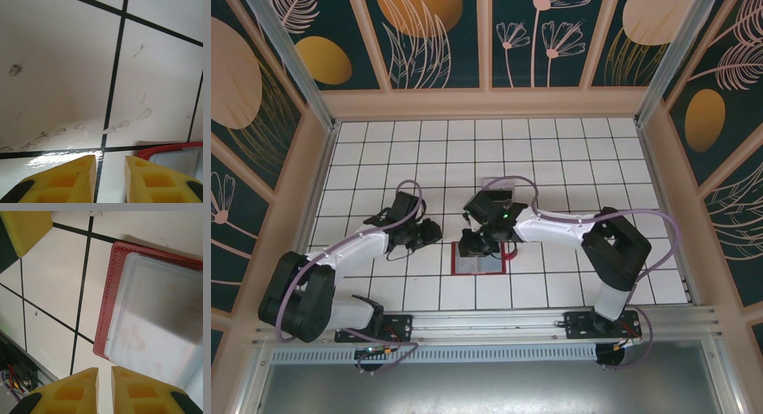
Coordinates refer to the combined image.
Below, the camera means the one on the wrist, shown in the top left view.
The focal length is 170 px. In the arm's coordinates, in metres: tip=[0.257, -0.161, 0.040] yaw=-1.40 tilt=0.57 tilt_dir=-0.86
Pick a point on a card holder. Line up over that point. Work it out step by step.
Card holder: at (193, 162)
Where the gripper would land: (88, 142)
Gap right in the picture ≈ 0.110 m
Gap up in the picture ≈ -0.042 m
Picture right, in the arm's axes = (cos(yaw), sin(yaw)) = (cos(-1.40), sin(-1.40)) = (0.170, -0.985)
Picture up, in the arm's axes = (-sin(yaw), cos(yaw)) = (0.985, 0.170)
Move = gap right * picture right + gap up * picture up = 0.110 * (0.170, -0.985) + (-0.042) * (0.985, 0.170) = (-0.023, -0.115) m
New position = tip + move = (0.257, -0.161) + (-0.023, -0.115) = (0.234, -0.276) m
Length of the move = sqrt((-0.023)^2 + (-0.115)^2) = 0.117 m
Already lined up (within 0.02 m)? 0.117 >= 0.02, so no
